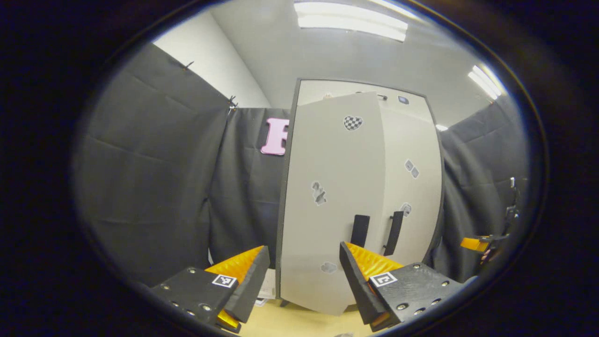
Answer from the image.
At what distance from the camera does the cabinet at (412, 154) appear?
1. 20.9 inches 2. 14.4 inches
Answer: 2
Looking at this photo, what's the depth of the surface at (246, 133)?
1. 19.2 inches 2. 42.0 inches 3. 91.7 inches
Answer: 2
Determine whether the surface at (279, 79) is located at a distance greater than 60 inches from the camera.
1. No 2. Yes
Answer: 2
